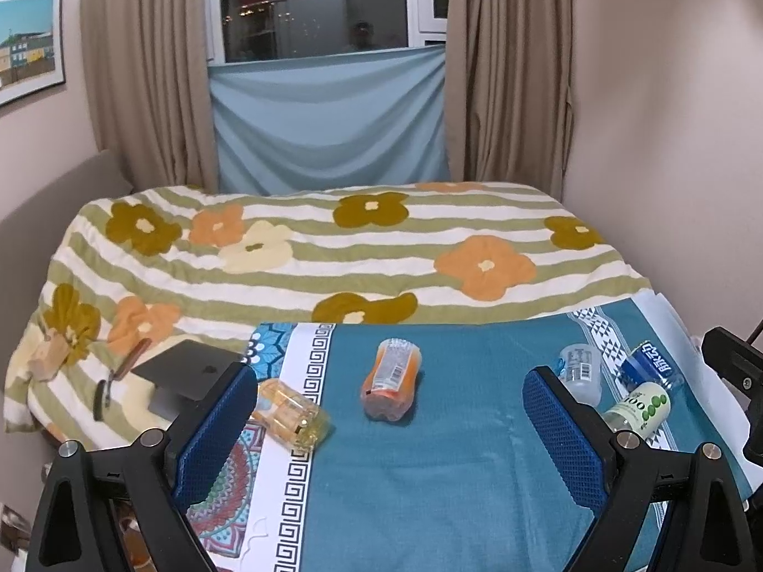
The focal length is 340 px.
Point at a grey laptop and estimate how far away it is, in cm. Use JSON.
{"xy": [187, 371], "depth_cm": 57.6}
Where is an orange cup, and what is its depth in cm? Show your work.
Position in the image: (392, 388)
Edges: (367, 376), (416, 384)
Size in pixels = sqrt((416 - 367)^2 + (384 - 376)^2) = 50 px
Physical size: about 5.5 cm
Distance = focal length * physical size / size in pixels = 340 * 5.5 / 50 = 37.4 cm
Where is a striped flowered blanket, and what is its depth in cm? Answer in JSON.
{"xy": [339, 260], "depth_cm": 97.0}
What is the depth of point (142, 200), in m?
1.079
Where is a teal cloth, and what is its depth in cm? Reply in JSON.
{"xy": [423, 487], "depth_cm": 30.8}
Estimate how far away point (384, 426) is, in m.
0.372
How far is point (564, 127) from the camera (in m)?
1.282
